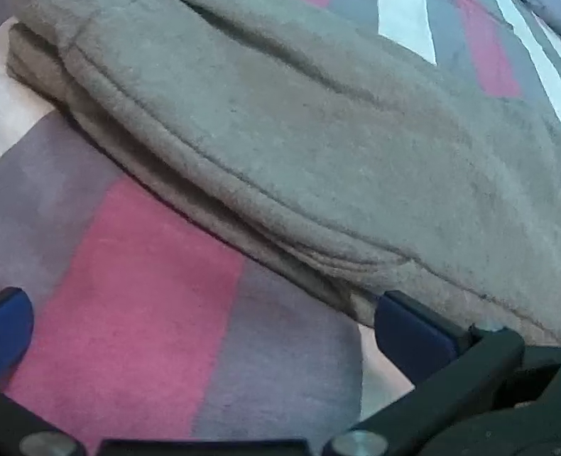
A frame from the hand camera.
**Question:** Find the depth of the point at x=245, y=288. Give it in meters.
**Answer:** about 0.178 m

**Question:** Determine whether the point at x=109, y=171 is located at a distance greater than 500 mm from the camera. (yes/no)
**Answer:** no

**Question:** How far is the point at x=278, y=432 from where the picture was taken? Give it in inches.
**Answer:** about 5.8 in

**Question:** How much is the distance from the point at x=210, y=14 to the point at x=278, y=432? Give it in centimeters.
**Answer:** about 19.7 cm

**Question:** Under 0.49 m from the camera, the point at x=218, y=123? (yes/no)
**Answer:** yes

